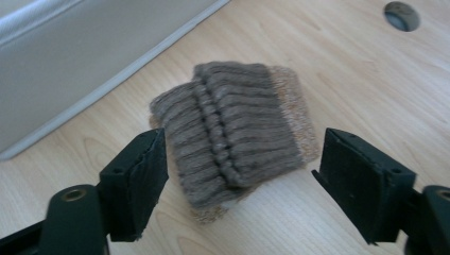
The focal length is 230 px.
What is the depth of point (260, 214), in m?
0.211
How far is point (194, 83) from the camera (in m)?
0.149
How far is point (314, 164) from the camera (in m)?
0.230
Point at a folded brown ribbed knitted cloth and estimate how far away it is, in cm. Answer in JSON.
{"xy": [232, 133], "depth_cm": 14.0}
